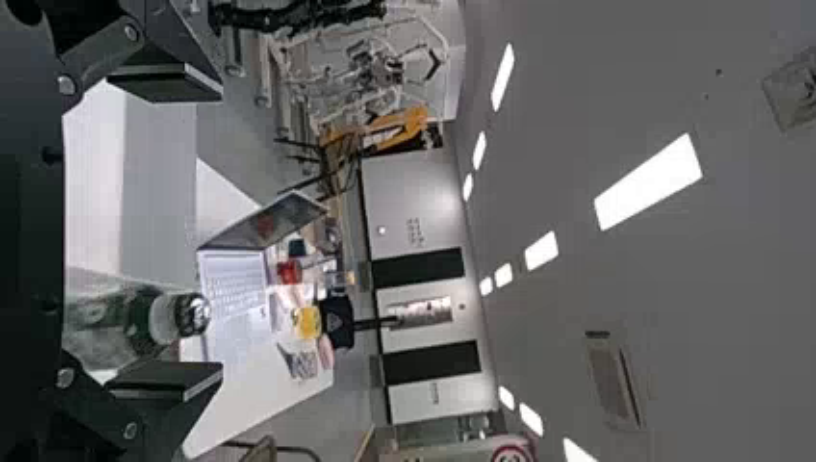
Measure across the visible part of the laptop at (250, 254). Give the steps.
Physical size ≈ 32.9 cm
Opposite edges: (204, 350), (277, 199)
Apparent size = √((277 − 204)² + (350 − 199)²) = 168 px
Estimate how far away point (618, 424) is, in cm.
313.1
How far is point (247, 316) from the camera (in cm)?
102.8
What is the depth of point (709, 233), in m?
2.137
